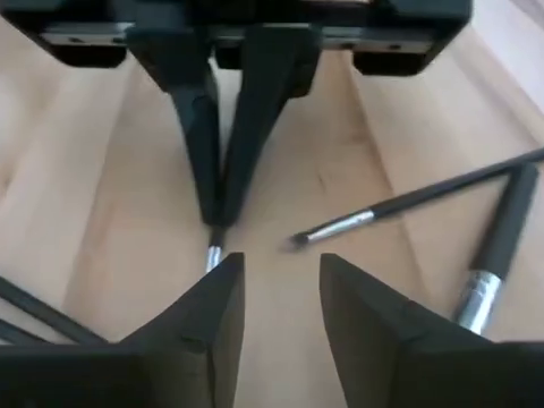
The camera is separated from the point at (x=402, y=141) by 0.189 metres.
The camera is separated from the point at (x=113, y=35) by 0.146 metres.
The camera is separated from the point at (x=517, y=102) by 0.207 metres.
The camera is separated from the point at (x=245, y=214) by 0.160 metres.
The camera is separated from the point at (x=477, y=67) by 0.229 metres.
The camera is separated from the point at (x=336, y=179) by 0.173 metres.
